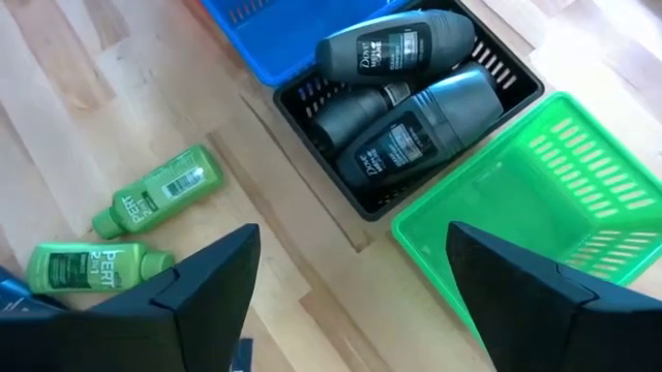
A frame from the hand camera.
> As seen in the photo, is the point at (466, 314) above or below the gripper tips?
Below.
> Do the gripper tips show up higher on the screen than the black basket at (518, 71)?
No.
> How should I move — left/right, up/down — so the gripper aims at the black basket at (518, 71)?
Right by 12.1 centimeters, then up by 4.8 centimeters.
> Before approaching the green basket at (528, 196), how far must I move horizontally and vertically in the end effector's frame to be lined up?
Right by 14.6 centimeters, then down by 4.6 centimeters.
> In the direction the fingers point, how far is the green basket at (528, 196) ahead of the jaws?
14.9 centimeters.
